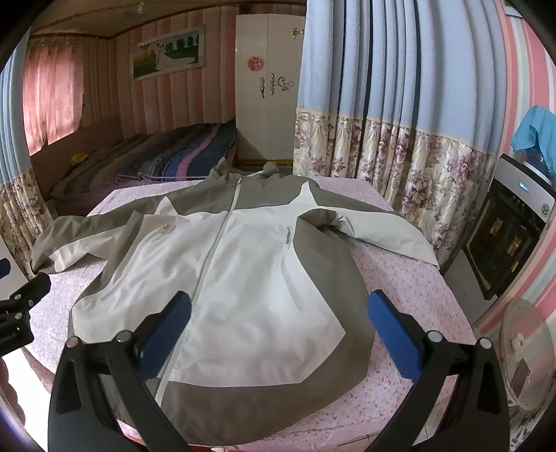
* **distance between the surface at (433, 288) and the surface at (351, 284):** 24.1 centimeters
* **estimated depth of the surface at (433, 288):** 32.7 centimeters
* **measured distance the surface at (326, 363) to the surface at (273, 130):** 278.4 centimeters
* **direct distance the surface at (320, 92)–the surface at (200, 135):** 210.2 centimeters
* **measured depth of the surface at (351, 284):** 23.6 centimeters
